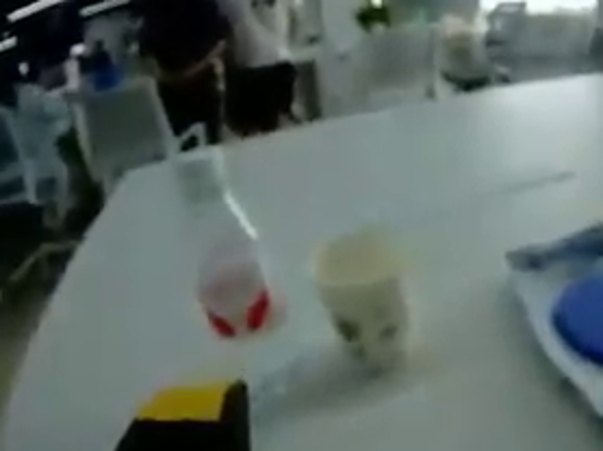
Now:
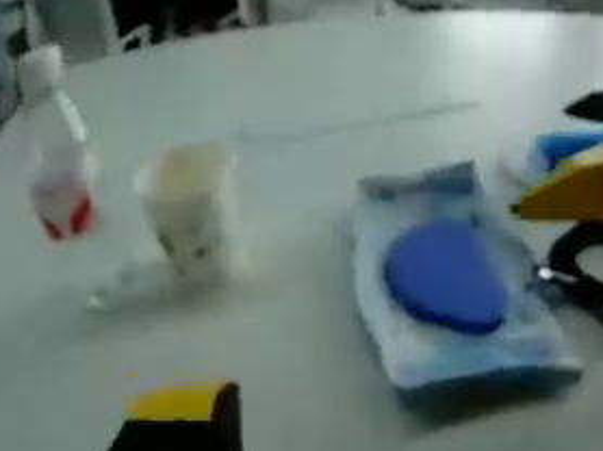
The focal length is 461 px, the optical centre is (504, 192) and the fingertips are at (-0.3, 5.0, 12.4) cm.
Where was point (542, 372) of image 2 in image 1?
out of view
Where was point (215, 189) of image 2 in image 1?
[401, 273]
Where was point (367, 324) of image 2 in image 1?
[563, 373]
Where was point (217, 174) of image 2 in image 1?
[398, 259]
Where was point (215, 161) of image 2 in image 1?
[386, 249]
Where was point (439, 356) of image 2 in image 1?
out of view
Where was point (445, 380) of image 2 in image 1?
out of view
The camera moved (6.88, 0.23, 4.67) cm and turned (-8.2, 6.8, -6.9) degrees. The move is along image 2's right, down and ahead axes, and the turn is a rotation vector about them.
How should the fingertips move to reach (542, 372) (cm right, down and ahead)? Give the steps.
In image 1: out of view, so can't triangulate
Estimated depth ≈ 22.9 cm
Right of the camera ≈ 2.0 cm
Down from the camera ≈ 9.5 cm
Offset = (right, down, depth) − fingertips = (2.0, 9.5, 22.9) − (-0.3, 5.0, 12.4) = (2.3, 4.5, 10.5) cm
Between the fingers? no
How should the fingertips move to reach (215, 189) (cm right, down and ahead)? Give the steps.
In image 1: (401, 273)
Lens distortion: too large to triangulate
Estimated depth ≈ 23.5 cm
Right of the camera ≈ -17.1 cm
Down from the camera ≈ -0.1 cm
Offset = (right, down, depth) − fingertips = (-17.1, -0.1, 23.5) − (-0.3, 5.0, 12.4) = (-16.8, -5.1, 11.1) cm
Between the fingers? no
